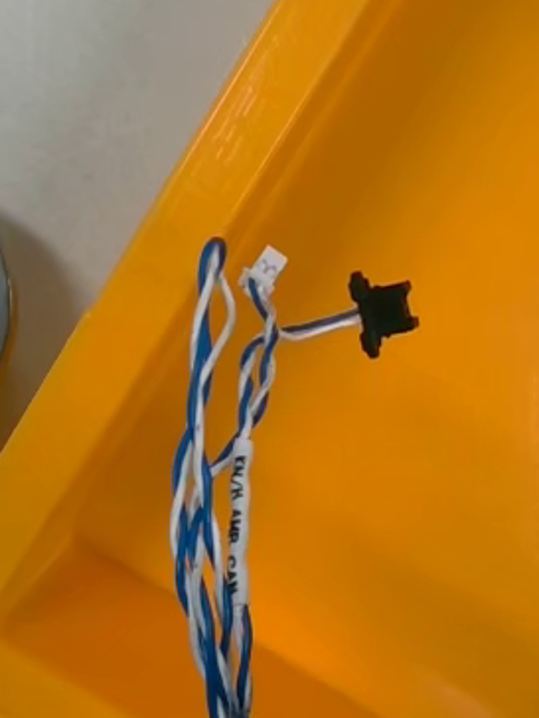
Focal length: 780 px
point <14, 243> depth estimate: 0.231 metres.
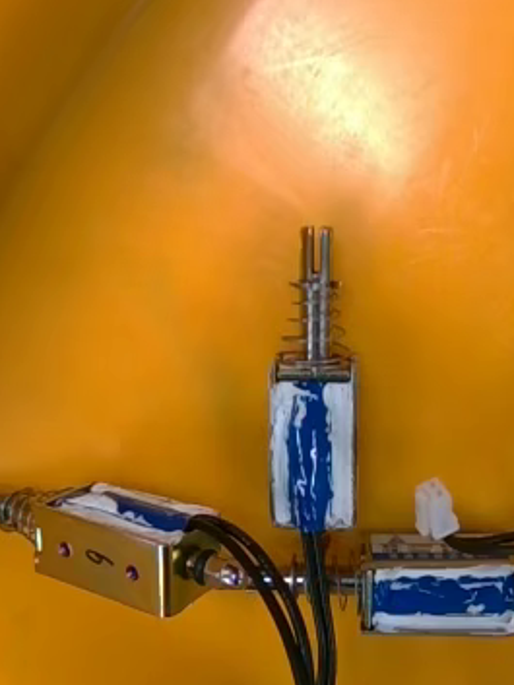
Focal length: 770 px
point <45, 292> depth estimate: 0.147 metres.
